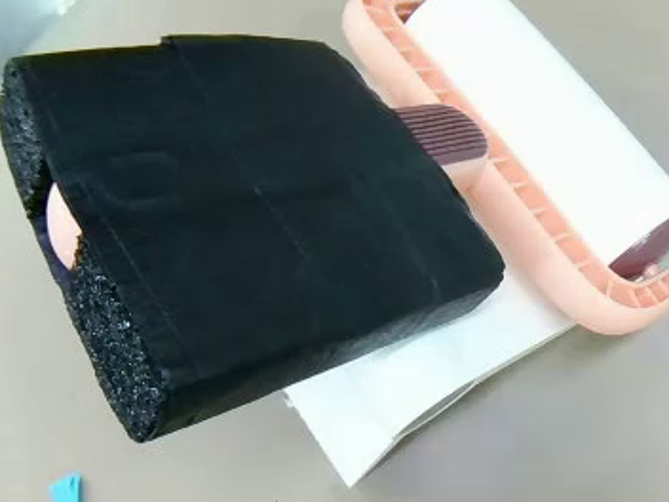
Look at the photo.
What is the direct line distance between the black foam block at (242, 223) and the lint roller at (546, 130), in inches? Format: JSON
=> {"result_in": 4.1}
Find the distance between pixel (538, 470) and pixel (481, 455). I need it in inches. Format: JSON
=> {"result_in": 0.8}
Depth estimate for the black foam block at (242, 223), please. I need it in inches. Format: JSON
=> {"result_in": 4.8}
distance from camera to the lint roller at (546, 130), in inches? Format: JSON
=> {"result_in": 7.3}
